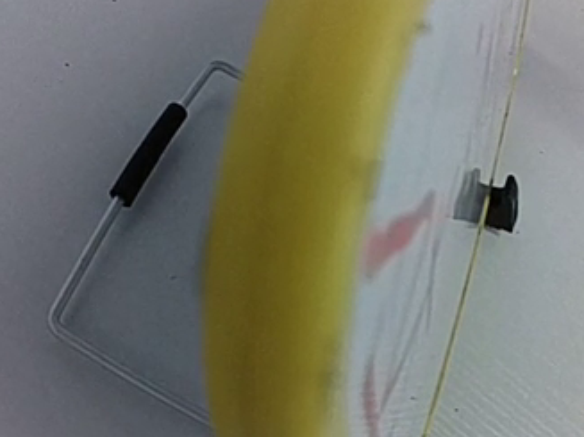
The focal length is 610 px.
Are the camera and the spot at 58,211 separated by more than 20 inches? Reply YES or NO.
NO
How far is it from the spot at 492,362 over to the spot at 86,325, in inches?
About 6.9 inches.
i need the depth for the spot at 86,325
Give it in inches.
Somewhere near 8.8 inches.
